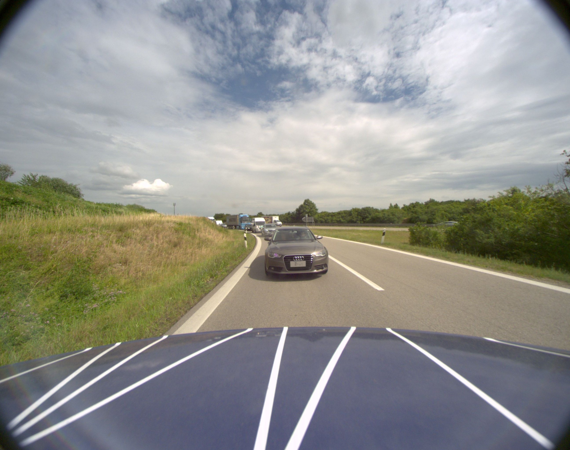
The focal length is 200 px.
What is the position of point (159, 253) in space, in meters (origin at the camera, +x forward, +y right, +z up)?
(9.71, -6.15, -1.26)

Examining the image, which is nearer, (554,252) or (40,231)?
(40,231)

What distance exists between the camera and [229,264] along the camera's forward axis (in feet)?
26.6

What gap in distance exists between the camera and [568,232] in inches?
298

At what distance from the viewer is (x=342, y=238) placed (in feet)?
63.3

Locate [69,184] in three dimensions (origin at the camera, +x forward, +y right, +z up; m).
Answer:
(57.24, -61.95, 12.16)

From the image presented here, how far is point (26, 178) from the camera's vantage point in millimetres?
40308

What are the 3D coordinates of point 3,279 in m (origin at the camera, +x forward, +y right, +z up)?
(4.44, -6.27, -1.16)

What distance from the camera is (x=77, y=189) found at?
5890cm

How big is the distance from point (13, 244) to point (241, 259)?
7.13 meters

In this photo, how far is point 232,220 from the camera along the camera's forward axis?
5971 centimetres

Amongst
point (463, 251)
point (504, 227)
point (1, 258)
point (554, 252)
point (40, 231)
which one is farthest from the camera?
point (463, 251)

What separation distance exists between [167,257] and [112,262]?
2.86 m

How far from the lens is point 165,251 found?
10.3 metres

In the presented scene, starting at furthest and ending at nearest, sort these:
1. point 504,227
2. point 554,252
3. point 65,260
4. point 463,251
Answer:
point 463,251 → point 504,227 → point 554,252 → point 65,260

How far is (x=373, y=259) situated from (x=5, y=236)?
1314 centimetres

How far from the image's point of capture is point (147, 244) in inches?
398

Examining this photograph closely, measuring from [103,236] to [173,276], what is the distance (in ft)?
12.1

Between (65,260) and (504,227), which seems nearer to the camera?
(65,260)

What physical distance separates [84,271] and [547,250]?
16.9 metres

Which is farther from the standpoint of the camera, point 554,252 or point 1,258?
point 554,252

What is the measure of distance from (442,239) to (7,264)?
22.4m

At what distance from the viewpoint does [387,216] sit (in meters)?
63.7
